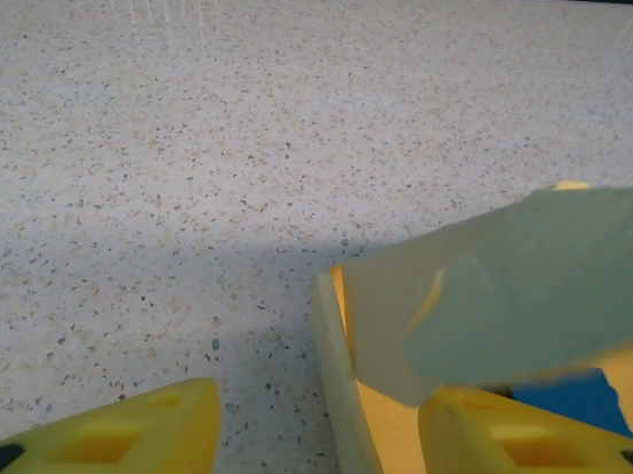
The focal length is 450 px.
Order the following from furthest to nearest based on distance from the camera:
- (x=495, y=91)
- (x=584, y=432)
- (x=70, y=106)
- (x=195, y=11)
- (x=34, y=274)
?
(x=195, y=11) → (x=495, y=91) → (x=70, y=106) → (x=34, y=274) → (x=584, y=432)

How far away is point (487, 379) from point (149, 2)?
436mm

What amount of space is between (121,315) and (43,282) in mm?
42

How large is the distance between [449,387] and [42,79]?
13.36 inches

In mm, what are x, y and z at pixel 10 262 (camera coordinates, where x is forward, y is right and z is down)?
(208, -145, 12)

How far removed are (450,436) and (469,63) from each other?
37.1cm

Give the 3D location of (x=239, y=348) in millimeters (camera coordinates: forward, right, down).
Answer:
(191, -33, 48)

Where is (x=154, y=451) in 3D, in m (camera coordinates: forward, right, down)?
(0.062, -0.023, 0.030)

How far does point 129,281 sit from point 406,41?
316 millimetres

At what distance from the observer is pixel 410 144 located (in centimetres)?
29.6

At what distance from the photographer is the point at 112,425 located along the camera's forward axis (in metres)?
0.07

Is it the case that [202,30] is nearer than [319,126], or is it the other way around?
[319,126]

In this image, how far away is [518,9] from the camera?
0.47 m

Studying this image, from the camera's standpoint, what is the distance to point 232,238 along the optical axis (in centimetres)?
23.0

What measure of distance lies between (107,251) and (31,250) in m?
0.04

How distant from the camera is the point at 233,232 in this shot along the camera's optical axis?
23.3 centimetres

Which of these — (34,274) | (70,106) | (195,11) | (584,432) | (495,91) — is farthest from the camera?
(195,11)

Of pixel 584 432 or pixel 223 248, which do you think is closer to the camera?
pixel 584 432

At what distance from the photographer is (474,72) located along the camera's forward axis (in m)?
0.37

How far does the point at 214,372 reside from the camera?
7.21 inches

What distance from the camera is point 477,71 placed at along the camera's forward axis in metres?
0.37

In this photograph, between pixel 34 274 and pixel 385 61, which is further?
pixel 385 61

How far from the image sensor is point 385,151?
28.9 cm
